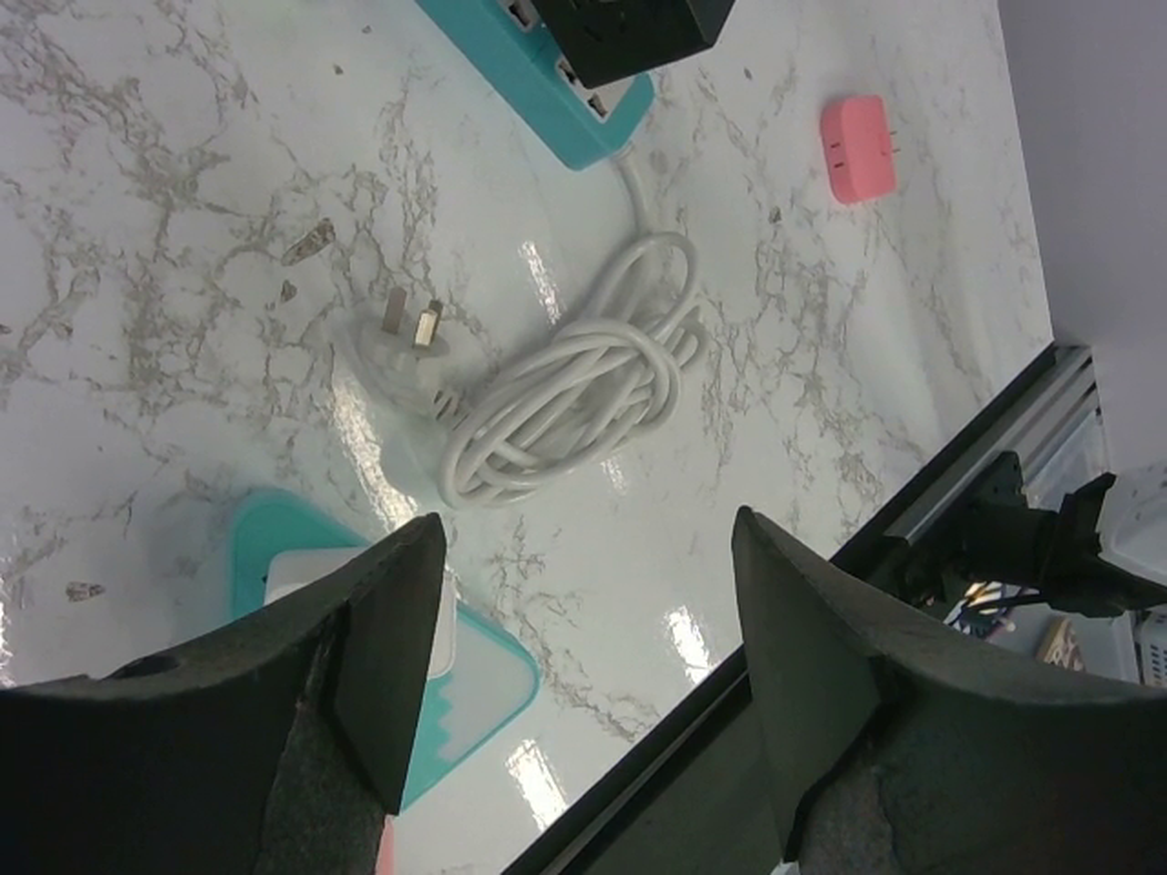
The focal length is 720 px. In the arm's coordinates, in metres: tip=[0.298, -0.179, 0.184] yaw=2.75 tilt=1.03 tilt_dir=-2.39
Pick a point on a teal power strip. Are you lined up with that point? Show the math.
Teal power strip: pixel (586, 126)
Going straight down, the gripper lands at: (349, 490)
Offset right in the picture: about 0.095 m
Offset up in the picture: about 0.161 m
Picture right, in the arm's axes = (cos(yaw), sin(yaw)) = (cos(2.75), sin(2.75)) = (-0.924, 0.382)
Picture up, in the arm's axes = (-sin(yaw), cos(yaw)) = (-0.382, -0.924)
Move = offset right * picture right + offset up * picture up = 0.095 * (-0.924, 0.382) + 0.161 * (-0.382, -0.924) = (-0.149, -0.112) m
Goal = tip + move = (0.298, -0.179) + (-0.149, -0.112) = (0.149, -0.291) m
Length of the move = sqrt((-0.149)^2 + (-0.112)^2) = 0.186 m
Lined up (within 0.02 m)? 0.186 >= 0.02, so no
